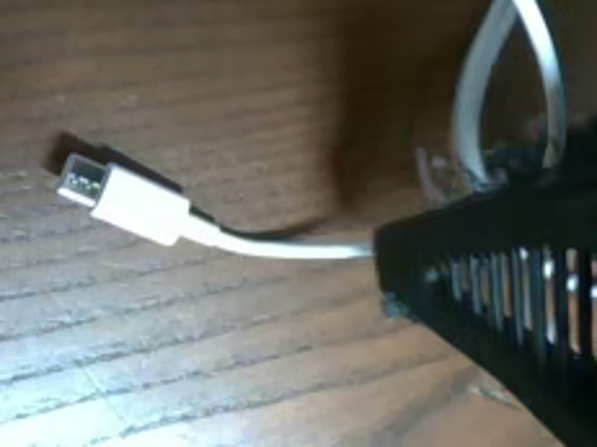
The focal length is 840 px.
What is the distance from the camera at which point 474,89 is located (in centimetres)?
20.0

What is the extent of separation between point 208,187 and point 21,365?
0.158 ft

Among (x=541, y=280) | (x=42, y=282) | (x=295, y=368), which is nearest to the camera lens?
(x=541, y=280)

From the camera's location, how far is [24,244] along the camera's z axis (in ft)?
0.554

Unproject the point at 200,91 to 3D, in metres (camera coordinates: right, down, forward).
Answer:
(-0.018, -0.026, 0.177)

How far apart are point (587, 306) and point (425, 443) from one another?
0.099 meters

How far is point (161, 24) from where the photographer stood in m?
0.173

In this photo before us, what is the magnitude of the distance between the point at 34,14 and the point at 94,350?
63mm

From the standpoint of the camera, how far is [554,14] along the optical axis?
8.12 inches

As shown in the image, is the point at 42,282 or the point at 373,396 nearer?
the point at 42,282

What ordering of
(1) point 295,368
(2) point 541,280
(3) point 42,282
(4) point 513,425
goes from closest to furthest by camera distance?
(2) point 541,280
(3) point 42,282
(1) point 295,368
(4) point 513,425

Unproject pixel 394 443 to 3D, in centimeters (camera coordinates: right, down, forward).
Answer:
(2.4, 5.4, 20.5)

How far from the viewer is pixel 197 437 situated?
186 mm

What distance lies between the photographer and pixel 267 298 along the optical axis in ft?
0.617

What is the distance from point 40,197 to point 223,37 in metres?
0.046

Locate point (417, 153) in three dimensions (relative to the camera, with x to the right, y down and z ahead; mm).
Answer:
(28, -16, 197)

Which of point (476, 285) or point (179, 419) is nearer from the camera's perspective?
point (476, 285)

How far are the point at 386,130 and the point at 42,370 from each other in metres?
0.086

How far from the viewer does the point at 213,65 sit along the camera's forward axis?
0.177m

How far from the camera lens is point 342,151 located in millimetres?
190

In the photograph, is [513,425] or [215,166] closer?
[215,166]

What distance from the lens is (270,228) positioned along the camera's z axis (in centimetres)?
18.6
